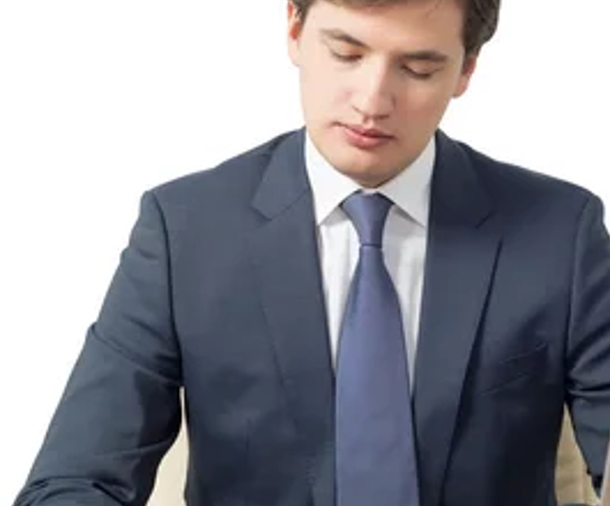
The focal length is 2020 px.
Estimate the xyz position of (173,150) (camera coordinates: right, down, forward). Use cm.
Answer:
(-27, -21, 414)

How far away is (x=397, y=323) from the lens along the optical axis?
8.58ft

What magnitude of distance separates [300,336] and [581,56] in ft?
5.71

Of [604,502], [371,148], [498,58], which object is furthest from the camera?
[498,58]

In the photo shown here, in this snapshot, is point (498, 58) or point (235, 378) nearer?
point (235, 378)

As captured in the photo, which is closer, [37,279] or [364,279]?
[364,279]

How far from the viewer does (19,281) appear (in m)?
4.18

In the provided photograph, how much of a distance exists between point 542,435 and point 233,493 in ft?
1.38

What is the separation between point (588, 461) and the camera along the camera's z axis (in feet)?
8.95

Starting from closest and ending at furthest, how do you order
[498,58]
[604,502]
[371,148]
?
[604,502] < [371,148] < [498,58]

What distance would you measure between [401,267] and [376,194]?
4.2 inches

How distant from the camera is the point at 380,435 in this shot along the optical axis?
8.59 feet

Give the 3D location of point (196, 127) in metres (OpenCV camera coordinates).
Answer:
(-0.22, -0.26, 4.13)

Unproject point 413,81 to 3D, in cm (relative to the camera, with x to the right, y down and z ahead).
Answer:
(13, -21, 249)

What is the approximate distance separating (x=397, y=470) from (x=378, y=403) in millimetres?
90

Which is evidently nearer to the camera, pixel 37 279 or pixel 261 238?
pixel 261 238

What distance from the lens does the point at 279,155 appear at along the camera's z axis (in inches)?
108

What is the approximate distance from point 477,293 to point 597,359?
0.19 metres

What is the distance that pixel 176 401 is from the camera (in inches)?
107

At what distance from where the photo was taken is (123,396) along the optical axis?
8.49 feet

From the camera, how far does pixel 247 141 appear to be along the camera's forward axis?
411cm

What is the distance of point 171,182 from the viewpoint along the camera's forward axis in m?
2.77

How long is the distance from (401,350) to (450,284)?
4.3 inches
